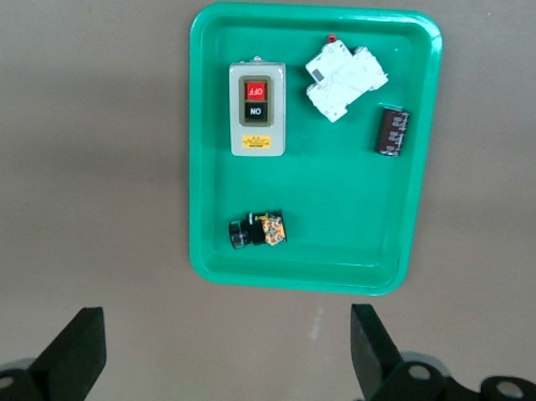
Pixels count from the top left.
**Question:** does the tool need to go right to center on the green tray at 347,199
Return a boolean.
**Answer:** true

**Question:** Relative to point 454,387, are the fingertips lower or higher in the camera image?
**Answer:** Higher.

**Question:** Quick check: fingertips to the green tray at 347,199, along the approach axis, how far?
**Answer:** Approximately 13.5 inches.

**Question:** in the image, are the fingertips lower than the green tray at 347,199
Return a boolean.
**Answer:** True.

